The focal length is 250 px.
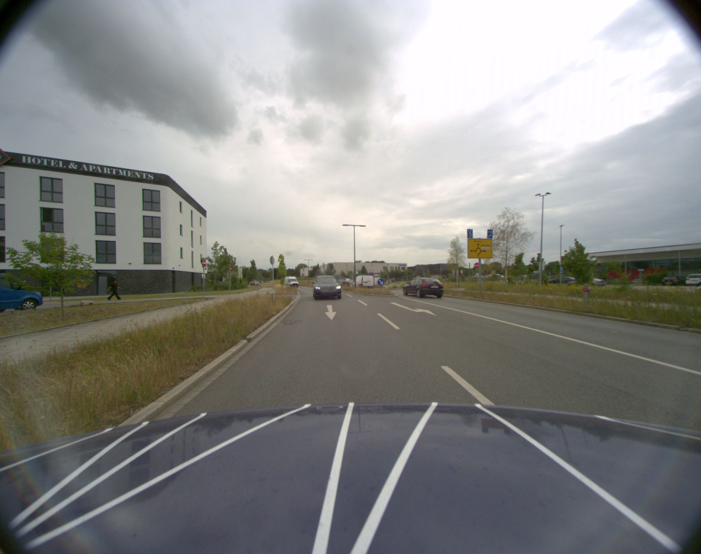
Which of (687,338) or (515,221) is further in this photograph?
(515,221)

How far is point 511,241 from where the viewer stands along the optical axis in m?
24.9

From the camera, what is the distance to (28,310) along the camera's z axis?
47.3ft

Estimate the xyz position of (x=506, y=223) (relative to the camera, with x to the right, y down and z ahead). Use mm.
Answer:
(15171, -5540, 24129)

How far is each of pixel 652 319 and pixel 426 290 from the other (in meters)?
9.77

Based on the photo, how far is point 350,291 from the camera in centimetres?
2504

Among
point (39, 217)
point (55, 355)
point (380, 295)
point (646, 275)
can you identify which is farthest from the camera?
point (646, 275)

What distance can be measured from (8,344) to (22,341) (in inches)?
11.4

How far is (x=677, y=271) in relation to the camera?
131 feet

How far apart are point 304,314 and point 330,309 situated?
188 centimetres

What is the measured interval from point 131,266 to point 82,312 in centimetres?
1744

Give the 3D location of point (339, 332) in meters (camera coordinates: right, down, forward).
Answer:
(-0.36, 1.56, 7.36)

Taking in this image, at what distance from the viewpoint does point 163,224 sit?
29.8 m

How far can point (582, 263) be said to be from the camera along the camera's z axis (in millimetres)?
21632

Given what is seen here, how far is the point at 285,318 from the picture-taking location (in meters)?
10.0

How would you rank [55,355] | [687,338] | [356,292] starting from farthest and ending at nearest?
[356,292], [687,338], [55,355]

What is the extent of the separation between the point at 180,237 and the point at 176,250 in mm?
2590

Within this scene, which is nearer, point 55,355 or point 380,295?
point 55,355

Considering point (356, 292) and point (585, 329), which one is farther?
point (356, 292)

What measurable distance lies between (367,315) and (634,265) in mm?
66445

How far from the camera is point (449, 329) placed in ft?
24.8

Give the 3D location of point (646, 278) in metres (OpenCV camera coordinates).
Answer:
(46.72, -0.14, 39.07)

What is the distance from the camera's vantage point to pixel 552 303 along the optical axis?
11075mm
